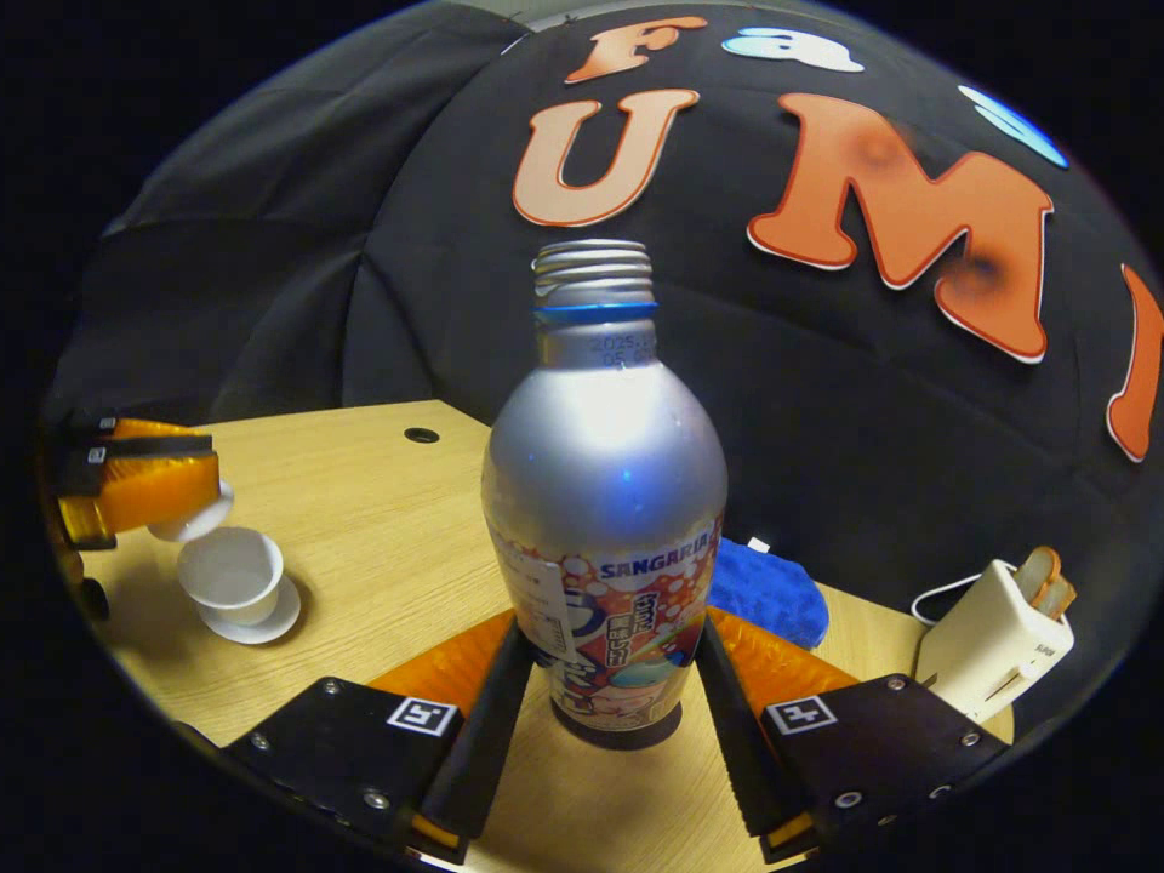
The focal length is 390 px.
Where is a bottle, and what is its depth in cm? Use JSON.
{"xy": [603, 462], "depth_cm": 7.3}
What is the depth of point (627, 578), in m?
0.08
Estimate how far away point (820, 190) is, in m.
0.27
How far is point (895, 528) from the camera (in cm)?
33.5
